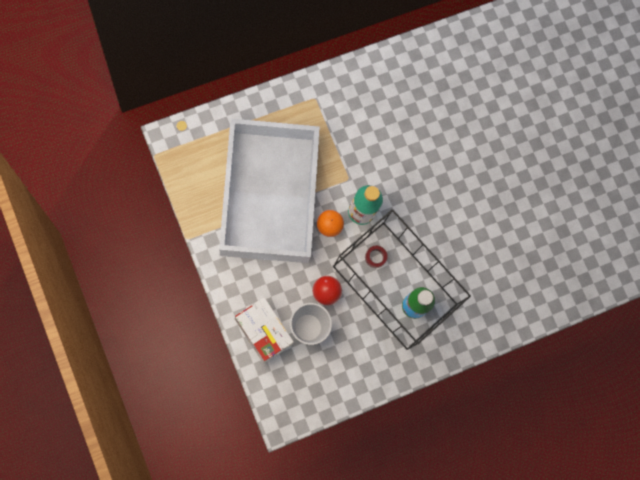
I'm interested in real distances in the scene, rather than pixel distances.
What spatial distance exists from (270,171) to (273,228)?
0.134 metres

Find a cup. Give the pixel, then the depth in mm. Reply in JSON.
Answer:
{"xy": [310, 323], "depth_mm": 2246}

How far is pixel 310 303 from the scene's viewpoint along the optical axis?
7.161 feet

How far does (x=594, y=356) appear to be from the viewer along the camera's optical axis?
3.004 metres

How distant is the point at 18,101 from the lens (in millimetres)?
3000

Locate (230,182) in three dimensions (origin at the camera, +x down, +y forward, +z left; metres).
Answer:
(-0.131, 2.296, 0.204)

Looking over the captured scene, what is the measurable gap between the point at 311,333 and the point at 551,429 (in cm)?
105.1

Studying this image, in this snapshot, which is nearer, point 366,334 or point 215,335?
point 366,334

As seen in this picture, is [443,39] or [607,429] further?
[607,429]

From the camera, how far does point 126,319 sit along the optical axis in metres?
2.898

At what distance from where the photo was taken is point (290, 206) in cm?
229.7

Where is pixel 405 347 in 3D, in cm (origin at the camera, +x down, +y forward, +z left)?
(24.1, 225.2, -19.1)

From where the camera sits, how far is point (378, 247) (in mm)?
2281

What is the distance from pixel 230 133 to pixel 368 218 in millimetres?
362

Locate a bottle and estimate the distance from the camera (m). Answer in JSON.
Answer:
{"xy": [365, 205], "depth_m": 2.174}

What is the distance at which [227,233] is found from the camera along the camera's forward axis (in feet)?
7.450

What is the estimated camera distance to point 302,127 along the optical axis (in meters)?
2.263

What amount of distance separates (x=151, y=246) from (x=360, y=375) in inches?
37.90

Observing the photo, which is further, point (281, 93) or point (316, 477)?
point (316, 477)
